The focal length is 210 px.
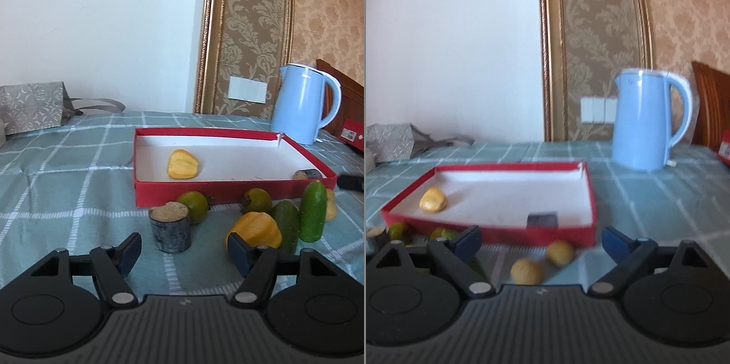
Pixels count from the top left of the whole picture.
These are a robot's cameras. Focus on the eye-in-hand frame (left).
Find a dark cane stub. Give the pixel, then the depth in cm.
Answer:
(306, 174), 27.2 cm

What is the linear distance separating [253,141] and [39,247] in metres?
0.420

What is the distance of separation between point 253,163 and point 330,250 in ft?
0.682

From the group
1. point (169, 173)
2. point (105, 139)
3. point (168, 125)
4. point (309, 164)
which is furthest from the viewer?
point (168, 125)

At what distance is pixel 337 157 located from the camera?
0.499m

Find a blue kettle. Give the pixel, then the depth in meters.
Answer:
(302, 104), 0.504 meters

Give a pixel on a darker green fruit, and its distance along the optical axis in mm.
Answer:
(286, 224), 181 mm

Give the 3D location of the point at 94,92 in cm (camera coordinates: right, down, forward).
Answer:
(-34.0, -34.9, 71.4)

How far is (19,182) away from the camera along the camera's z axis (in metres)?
0.246

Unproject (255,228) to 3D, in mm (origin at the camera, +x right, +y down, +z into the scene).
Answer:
(62, 39, 166)

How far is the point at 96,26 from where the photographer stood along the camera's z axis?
22.85 inches

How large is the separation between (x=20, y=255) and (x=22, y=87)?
464 mm

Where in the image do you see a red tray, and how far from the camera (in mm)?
[215, 193], 235 mm

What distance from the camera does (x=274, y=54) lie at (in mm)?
701

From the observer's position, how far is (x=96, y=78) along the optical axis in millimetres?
688

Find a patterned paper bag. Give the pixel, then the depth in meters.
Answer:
(24, 109), 0.404 meters

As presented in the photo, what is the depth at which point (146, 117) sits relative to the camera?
1.896 feet

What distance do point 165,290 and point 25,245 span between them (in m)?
0.145

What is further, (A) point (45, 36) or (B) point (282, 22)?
(B) point (282, 22)

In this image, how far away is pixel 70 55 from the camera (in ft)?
2.002

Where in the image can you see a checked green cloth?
(47, 196)

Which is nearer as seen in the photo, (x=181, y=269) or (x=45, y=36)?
(x=181, y=269)

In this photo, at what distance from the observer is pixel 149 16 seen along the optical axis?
0.609 metres
